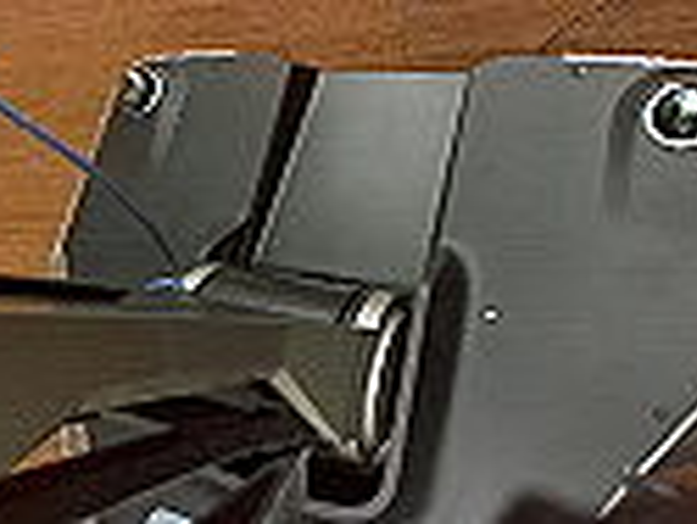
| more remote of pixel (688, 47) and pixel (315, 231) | pixel (688, 47) |
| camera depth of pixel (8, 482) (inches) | 6.9 |
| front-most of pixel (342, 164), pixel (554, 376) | pixel (554, 376) |
